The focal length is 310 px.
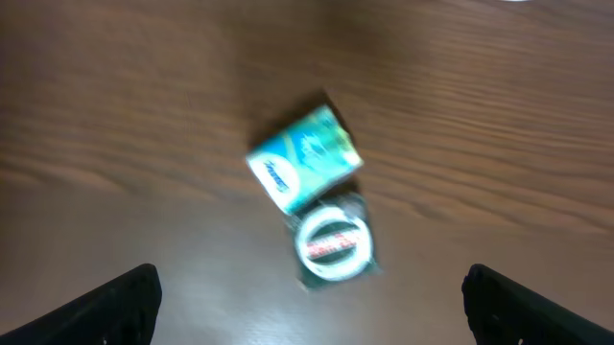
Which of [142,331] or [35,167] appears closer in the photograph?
[142,331]

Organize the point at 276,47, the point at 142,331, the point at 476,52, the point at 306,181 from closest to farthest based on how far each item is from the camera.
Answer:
the point at 142,331 < the point at 306,181 < the point at 276,47 < the point at 476,52

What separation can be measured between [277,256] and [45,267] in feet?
0.588

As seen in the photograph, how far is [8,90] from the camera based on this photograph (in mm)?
233

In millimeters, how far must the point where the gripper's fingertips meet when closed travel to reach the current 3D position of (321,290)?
184

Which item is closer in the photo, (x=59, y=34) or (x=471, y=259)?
(x=59, y=34)

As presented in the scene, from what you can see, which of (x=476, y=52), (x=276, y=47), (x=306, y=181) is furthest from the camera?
(x=476, y=52)

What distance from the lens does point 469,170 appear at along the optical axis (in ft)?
0.925

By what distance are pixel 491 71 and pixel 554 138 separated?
0.090 metres

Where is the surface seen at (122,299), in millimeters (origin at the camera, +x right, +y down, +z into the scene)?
(-48, 32, 79)

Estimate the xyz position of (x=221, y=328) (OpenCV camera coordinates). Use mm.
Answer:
(-73, 128, 256)

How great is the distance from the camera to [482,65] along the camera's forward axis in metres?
0.282

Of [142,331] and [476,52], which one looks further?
[476,52]

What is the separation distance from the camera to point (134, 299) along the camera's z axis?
0.276 ft

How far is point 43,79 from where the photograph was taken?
0.236m

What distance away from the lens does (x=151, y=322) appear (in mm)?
93

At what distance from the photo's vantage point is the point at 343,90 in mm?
266

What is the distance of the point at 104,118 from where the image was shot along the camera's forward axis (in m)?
0.242

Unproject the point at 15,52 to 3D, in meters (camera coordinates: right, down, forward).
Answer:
(-0.222, -0.092, 0.234)

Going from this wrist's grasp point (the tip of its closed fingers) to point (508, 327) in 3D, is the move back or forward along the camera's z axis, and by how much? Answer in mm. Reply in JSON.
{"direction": "back", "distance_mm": 23}

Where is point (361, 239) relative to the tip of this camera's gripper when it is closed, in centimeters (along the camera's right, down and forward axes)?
(4.2, 1.7, 14.9)

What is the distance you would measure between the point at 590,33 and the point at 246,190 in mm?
356

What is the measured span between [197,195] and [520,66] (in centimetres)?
31.2

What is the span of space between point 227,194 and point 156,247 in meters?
0.071

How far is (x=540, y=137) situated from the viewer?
291 millimetres

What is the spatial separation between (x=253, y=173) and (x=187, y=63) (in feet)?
0.339

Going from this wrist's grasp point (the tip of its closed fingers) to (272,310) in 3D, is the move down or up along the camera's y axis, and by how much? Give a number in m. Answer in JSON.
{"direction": "down", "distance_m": 0.081}
